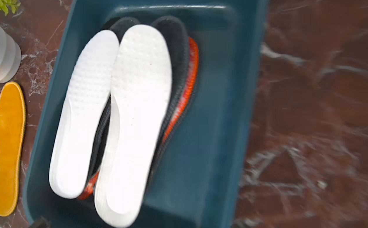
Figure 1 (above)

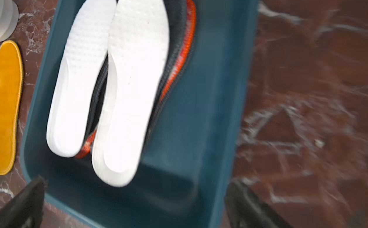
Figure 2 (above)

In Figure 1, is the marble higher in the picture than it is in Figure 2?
no
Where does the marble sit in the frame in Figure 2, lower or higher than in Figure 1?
higher
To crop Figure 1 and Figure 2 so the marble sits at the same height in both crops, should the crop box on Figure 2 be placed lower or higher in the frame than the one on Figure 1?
higher
